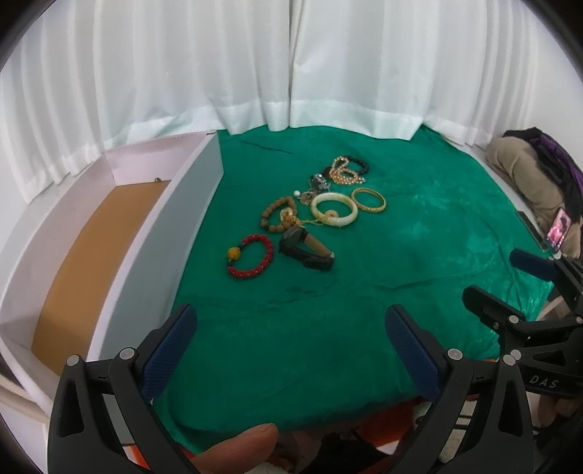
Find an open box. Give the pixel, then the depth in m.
(193, 204), 0.316 metres
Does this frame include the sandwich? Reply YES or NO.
NO
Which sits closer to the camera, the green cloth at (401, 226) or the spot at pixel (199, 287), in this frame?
spot at pixel (199, 287)
